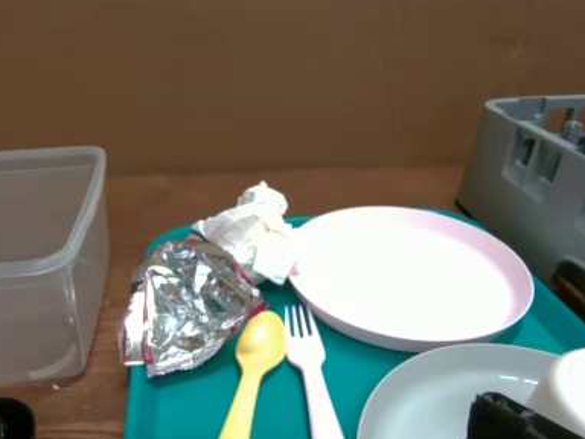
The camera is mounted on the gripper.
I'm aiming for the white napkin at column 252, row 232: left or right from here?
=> Right
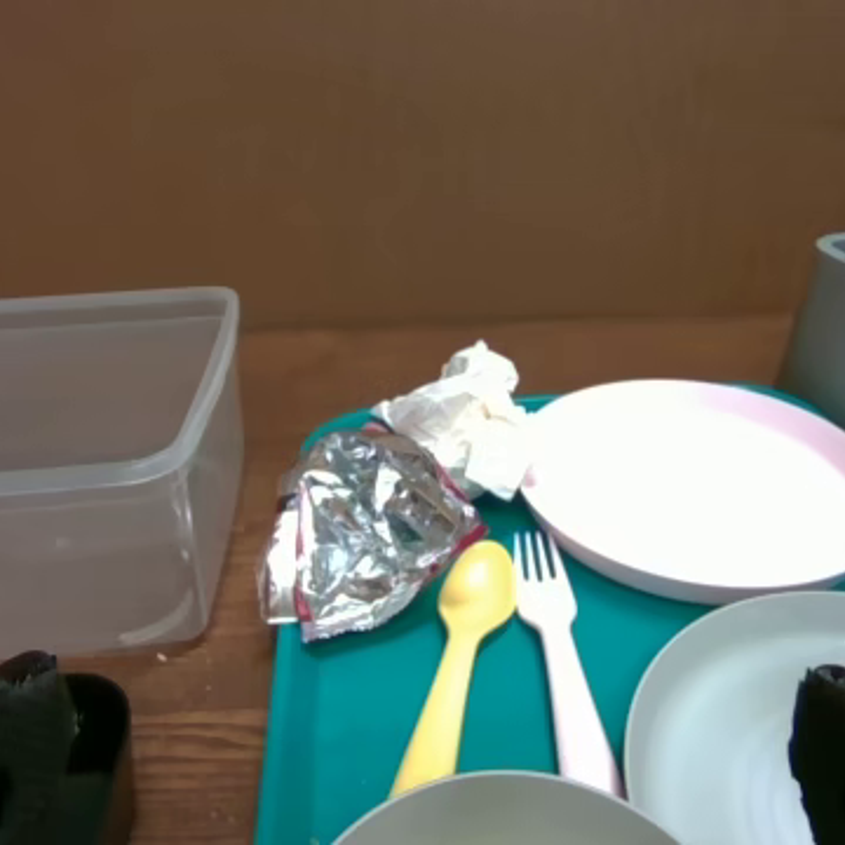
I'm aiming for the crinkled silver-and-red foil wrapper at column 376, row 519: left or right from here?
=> Left
